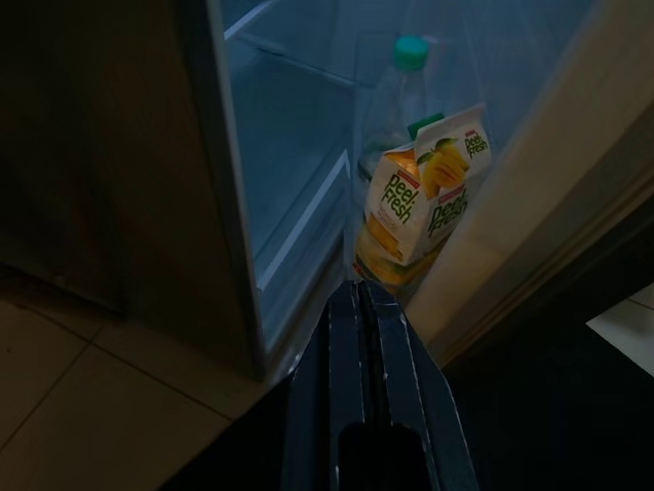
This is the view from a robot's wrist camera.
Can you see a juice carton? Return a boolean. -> true
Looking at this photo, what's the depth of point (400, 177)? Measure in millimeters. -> 321 millimetres
